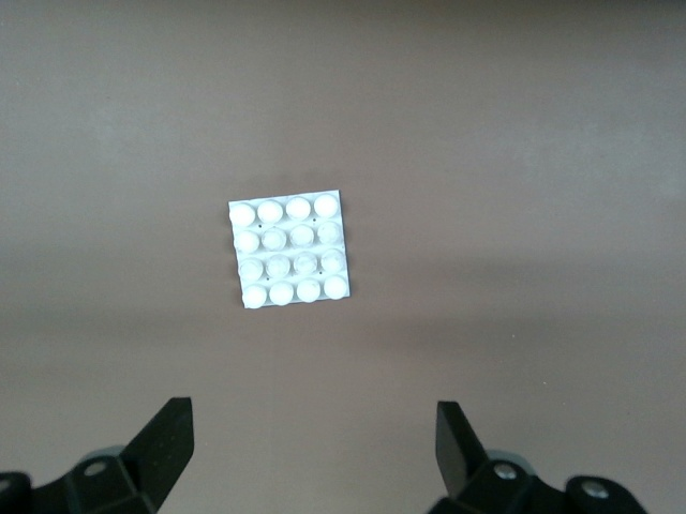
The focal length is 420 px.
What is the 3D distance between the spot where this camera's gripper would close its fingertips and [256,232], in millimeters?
344

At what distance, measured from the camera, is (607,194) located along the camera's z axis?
0.496 m

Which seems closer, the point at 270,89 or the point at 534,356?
the point at 270,89

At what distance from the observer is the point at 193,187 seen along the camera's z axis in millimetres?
475

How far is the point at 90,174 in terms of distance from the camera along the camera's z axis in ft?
1.532

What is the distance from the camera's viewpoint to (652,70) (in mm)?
474

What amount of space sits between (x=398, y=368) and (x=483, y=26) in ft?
1.354

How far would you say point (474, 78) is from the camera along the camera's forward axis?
46.8 centimetres

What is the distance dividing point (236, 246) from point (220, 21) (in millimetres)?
246

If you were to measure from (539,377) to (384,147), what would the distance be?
1.158 feet

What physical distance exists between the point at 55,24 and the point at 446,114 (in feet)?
1.430

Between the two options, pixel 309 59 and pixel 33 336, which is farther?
pixel 33 336

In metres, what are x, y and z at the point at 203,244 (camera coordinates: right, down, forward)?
(-0.167, -0.016, 0.486)

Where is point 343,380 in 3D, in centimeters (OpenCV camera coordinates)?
(-0.3, 15.3, 52.0)

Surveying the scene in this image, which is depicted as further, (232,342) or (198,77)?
(232,342)

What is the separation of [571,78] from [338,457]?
21.36 inches

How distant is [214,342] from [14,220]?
0.875ft

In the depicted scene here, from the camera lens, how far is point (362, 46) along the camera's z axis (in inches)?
18.00

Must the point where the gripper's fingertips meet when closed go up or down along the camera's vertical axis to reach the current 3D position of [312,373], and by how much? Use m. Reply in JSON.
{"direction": "down", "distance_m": 0.083}

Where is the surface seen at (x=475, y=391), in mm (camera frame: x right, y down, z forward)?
(166, 171, 530)

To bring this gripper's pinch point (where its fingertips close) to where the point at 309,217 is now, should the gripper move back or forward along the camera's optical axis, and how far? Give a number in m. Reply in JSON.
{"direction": "forward", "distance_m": 0.318}

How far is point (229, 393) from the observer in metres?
0.516

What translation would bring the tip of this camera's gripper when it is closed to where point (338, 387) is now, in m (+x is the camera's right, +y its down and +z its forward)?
(0.001, 0.102, 0.357)

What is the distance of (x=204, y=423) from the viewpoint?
1.709ft

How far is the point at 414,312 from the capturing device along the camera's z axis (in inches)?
20.07
